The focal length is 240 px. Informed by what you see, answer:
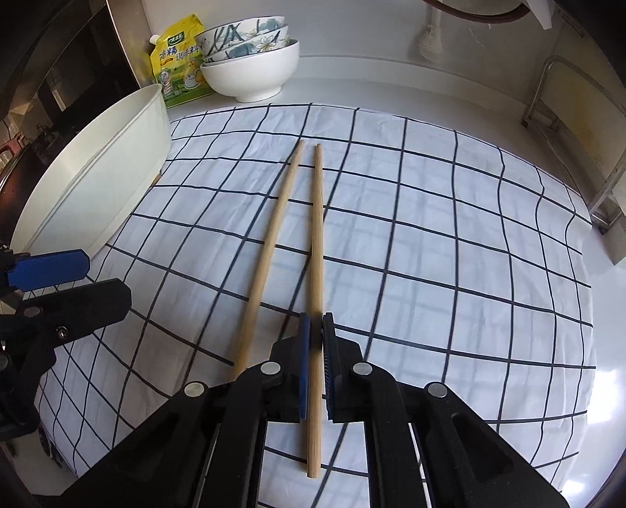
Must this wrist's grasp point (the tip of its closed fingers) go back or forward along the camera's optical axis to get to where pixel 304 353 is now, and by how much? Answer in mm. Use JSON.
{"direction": "back", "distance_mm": 43}

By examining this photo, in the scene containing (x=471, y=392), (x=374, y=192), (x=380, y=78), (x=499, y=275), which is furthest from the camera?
(x=380, y=78)

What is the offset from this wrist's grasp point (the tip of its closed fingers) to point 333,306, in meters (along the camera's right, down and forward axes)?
(0.009, -0.014, 0.003)

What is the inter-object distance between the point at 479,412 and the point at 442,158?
0.633 ft

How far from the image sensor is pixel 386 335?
0.123 m

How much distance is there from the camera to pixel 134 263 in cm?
15.7

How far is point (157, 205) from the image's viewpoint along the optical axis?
0.184 metres

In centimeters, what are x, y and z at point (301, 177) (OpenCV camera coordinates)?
(-1.0, -7.0, 17.9)

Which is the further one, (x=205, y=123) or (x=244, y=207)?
(x=205, y=123)

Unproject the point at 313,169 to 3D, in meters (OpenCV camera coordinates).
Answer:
(-0.001, -0.078, 0.183)

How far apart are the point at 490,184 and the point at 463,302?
119mm

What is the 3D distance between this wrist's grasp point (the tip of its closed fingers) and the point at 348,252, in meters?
0.053

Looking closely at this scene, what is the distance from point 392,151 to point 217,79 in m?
0.230

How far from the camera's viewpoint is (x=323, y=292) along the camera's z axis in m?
0.137

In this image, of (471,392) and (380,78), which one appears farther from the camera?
(380,78)

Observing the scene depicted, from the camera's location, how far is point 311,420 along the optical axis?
0.104 m

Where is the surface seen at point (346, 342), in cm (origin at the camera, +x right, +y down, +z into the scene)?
(1.3, 3.1, 9.3)

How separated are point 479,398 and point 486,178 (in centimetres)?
17.4

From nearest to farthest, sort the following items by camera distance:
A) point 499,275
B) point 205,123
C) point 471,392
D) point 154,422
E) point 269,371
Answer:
point 154,422, point 269,371, point 471,392, point 499,275, point 205,123

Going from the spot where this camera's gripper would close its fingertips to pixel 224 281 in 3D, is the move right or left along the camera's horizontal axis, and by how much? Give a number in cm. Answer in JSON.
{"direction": "left", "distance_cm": 5.8}

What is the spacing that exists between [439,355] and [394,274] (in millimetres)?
55

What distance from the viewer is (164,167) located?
0.214m

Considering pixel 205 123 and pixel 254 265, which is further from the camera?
pixel 205 123

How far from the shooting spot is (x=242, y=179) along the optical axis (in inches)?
7.30

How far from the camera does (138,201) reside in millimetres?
180

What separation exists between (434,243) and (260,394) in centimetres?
13.6

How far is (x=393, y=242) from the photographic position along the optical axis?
0.485ft
